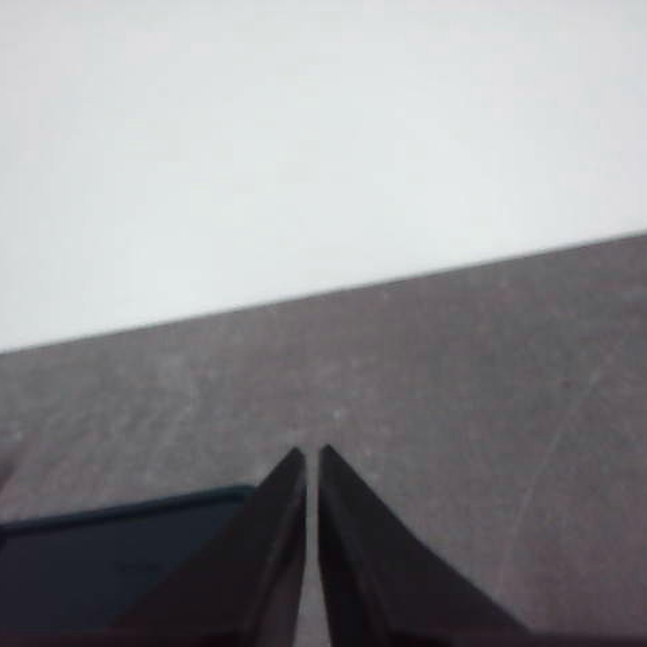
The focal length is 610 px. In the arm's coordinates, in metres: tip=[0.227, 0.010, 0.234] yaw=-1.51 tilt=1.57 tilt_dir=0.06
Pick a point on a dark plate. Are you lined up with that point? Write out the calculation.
Dark plate: pixel (70, 573)
Where the gripper would land if lowered vertically: below the picture
Gap right in the picture ≈ -0.221 m
Gap up in the picture ≈ 0.226 m
Picture right, in the arm's axes = (cos(yaw), sin(yaw)) = (cos(-1.51), sin(-1.51)) = (0.061, -0.998)
Picture up, in the arm's axes = (-sin(yaw), cos(yaw)) = (0.998, 0.061)
Move = gap right × picture right + gap up × picture up = -0.221 × (0.061, -0.998) + 0.226 × (0.998, 0.061) = (0.212, 0.234) m
Goal = tip + move = (0.227, 0.010) + (0.212, 0.234) = (0.439, 0.244) m
Distance to move = √(0.212² + 0.234²) = 0.316 m
Lined up (within 0.02 m)? 0.316 ≥ 0.02, so no
